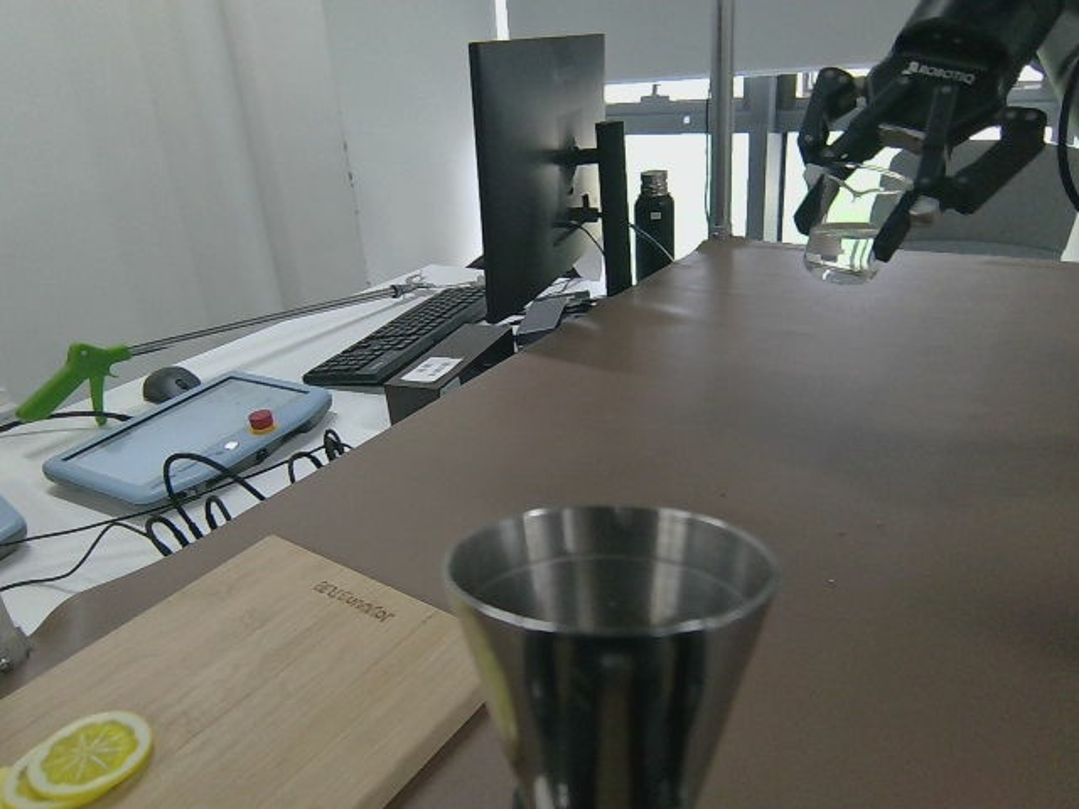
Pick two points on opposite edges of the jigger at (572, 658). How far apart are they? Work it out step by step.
Actual span: about 5.3 cm
Edges: (474, 658), (747, 658)
Apparent span = 747 - 474 = 273 px
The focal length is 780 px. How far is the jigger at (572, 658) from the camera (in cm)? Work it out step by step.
Distance from the camera = focal length * actual span / apparent span = 780 * 5.3 / 273 = 15.1 cm
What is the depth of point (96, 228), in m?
2.38
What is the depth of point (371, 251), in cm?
238.9
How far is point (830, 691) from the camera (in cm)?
43.2
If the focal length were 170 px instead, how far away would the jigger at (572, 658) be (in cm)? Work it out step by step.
Distance from the camera = focal length * actual span / apparent span = 170 * 5.3 / 273 = 3.3 cm
